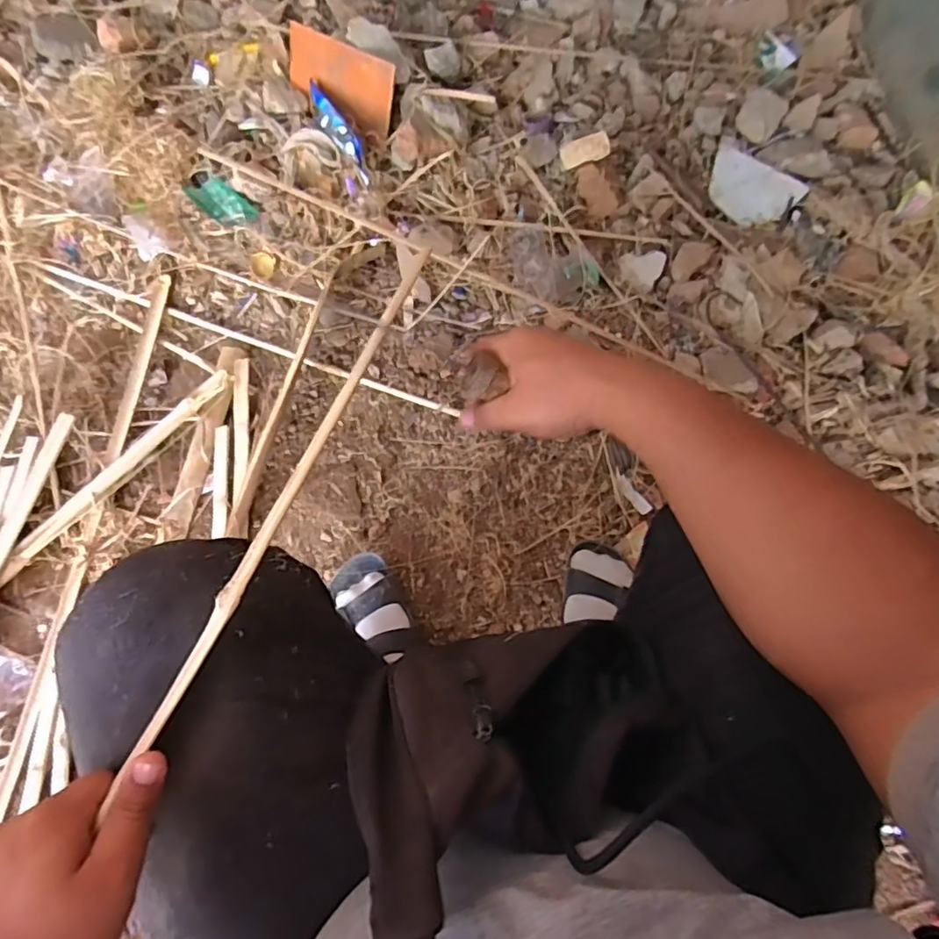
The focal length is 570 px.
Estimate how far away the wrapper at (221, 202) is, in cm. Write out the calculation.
Endpoints: (194, 177), (253, 223)
True span ≈ 12.0 cm
Span in pixels = √((253 − 194)² + (223 − 177)²) = 75 px
Depth = focal length × true span ÷ span in pixels = 570 × 12.0 ÷ 75 = 91.2 cm
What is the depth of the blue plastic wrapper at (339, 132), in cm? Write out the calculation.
Endpoints: (310, 81), (368, 185)
True span ≈ 19.2 cm
Span in pixels = √((368 − 310)² + (185 − 81)²) = 119 px
Depth = focal length × true span ÷ span in pixels = 570 × 19.2 ÷ 119 = 92.0 cm
